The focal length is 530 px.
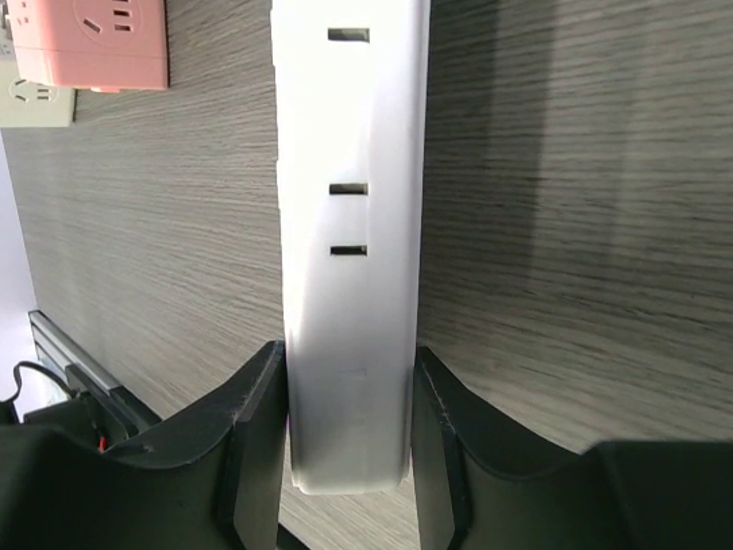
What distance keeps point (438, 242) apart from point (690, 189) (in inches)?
2.83

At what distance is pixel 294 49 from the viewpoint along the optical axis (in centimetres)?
10.0

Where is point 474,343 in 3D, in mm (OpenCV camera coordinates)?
(34, 22, 165)

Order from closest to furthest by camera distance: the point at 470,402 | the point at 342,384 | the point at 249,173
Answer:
the point at 470,402 → the point at 342,384 → the point at 249,173

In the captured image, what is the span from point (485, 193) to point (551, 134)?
0.082 feet

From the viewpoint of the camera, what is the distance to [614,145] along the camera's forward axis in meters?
0.123

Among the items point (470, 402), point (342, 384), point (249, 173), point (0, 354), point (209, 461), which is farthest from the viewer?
point (0, 354)

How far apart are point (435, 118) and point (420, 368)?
7.8cm

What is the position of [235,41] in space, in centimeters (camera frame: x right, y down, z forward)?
(-5.6, -10.0, 22.8)

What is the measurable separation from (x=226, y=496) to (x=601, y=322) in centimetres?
10.1

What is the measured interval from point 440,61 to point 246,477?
12.4 cm

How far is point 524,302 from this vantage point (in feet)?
0.488

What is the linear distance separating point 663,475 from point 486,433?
0.168 ft

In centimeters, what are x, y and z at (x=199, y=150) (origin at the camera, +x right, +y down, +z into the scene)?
(-8.6, -6.4, 27.1)

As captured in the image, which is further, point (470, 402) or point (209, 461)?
point (470, 402)

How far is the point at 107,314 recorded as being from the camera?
0.454m

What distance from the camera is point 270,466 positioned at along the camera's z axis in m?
0.108

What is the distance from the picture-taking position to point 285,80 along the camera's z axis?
4.01 inches

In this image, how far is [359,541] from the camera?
0.235 m

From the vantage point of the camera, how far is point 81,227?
1.505 feet

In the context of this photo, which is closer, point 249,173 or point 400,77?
point 400,77

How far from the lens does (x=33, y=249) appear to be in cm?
63.9

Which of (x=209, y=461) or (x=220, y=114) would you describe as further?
(x=220, y=114)
